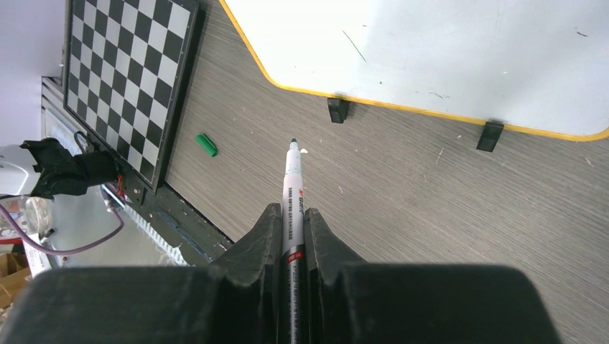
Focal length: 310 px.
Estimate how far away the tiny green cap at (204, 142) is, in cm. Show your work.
Physical size ≈ 4.2 cm
Edge pixels: (197, 135), (217, 154)
Size in the image = √((217 - 197)² + (154 - 135)²) = 28 px
Depth = focal length · physical size / size in the image = 310 · 4.2 / 28 = 46.5 cm
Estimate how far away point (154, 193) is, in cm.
53.4
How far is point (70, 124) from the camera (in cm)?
67.6
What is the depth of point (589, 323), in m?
0.27
